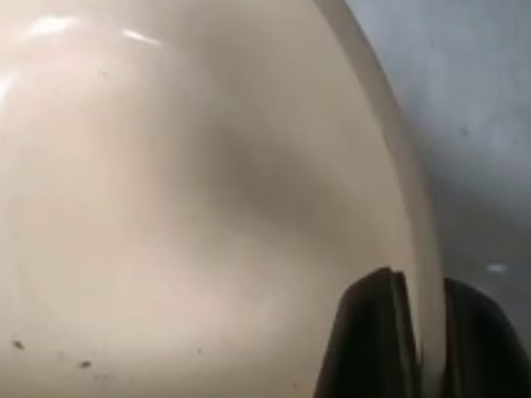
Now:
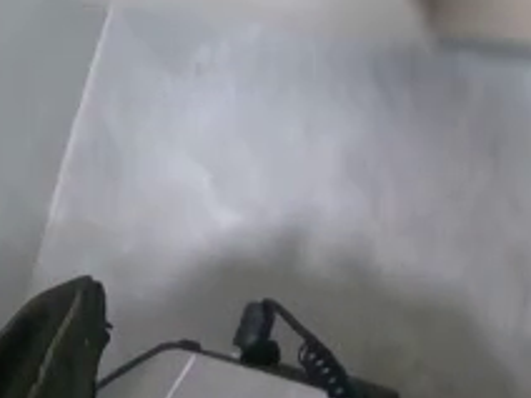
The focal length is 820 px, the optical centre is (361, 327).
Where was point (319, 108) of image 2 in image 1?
out of view
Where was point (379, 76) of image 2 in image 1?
out of view
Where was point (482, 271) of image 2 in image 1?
out of view
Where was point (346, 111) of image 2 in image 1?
out of view
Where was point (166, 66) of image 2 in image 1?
out of view
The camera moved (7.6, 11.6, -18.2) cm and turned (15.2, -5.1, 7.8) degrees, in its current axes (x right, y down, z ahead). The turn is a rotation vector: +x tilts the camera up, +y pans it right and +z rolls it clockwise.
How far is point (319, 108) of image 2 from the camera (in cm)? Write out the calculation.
In image 1: out of view, so can't triangulate
Depth by eye ≈ 88.5 cm
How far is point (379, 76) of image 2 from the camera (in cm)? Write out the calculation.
In image 1: out of view, so can't triangulate
Depth by eye ≈ 87.0 cm
